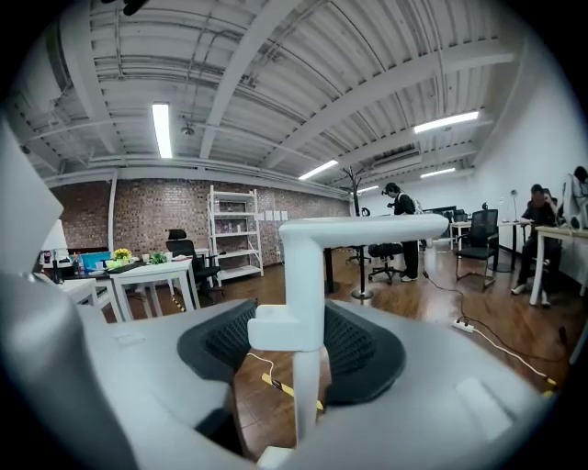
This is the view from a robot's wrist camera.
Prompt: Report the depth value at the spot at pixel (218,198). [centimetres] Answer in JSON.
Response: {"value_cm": 288}

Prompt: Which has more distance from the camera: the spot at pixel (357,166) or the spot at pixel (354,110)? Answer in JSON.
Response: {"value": "spot at pixel (357,166)"}

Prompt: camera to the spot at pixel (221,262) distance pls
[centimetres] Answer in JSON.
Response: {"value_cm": 308}

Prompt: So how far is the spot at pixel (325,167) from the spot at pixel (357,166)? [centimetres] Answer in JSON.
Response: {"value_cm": 195}

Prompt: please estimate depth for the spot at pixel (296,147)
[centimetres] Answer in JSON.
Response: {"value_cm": 268}

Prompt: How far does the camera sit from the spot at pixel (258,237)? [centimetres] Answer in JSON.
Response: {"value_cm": 310}

